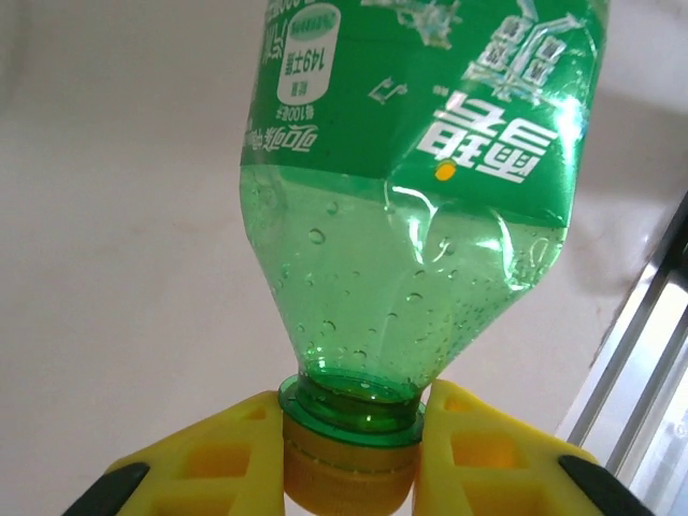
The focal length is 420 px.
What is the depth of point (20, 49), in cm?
20.7
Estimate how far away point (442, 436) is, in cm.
7.0
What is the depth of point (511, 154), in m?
0.061
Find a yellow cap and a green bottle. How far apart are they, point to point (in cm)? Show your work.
Yellow cap: pixel (346, 473), depth ≈ 6.7 cm
Green bottle: pixel (409, 215), depth ≈ 6.1 cm
Difference in the image plane ≈ 4.2 cm
Depth difference = 6.7 - 6.1 = 0.6 cm
Total distance = sqrt(difference in the image plane^2 + depth difference^2) = sqrt(4.2^2 + 0.6^2) = 4.2 cm
